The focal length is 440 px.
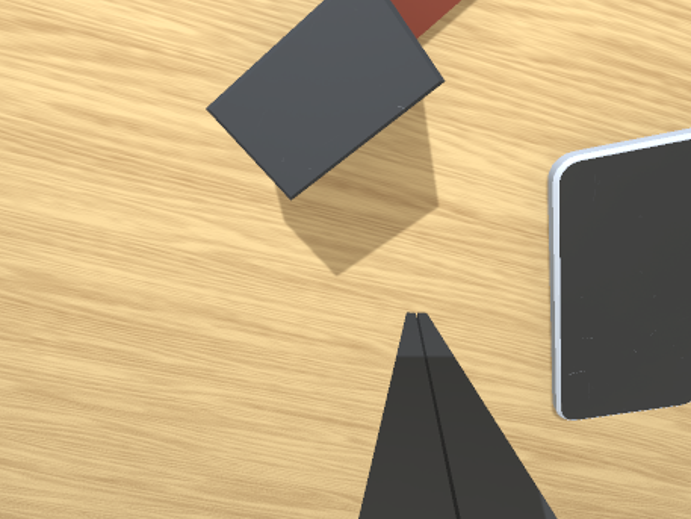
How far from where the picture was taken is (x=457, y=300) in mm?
215

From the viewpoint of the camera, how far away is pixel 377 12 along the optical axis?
10.3 centimetres

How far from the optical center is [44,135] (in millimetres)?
176

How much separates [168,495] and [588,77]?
331mm

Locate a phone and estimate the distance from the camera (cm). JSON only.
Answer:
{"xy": [637, 268], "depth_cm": 19.5}

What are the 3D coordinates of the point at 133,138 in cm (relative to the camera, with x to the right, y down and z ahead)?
(-8.7, -5.1, 17.6)

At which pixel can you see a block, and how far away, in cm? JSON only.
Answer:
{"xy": [327, 85], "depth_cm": 11.2}

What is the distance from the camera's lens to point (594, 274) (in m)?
0.197

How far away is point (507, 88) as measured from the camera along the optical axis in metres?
0.164

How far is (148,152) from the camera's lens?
0.588 feet

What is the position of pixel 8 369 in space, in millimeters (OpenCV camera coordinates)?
(-181, 58, 242)

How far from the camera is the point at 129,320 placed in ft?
0.736

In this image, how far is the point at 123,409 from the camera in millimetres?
257
